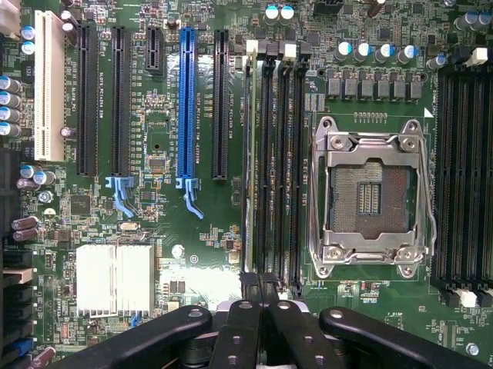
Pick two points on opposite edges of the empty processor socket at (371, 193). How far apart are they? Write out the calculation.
True span ≈ 8.4 cm
Opposite edges: (370, 264), (373, 132)
Span in pixels = √((373 − 370)² + (264 − 132)²) = 132 px
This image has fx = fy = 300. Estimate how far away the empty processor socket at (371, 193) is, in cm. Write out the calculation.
Depth = focal length × true span ÷ span in pixels = 300 × 8.4 ÷ 132 = 19.1 cm
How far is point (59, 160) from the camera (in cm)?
18.4
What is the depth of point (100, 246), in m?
0.187
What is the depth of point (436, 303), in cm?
20.0
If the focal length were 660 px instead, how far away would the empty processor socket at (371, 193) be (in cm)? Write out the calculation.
Depth = focal length × true span ÷ span in pixels = 660 × 8.4 ÷ 132 = 42.0 cm
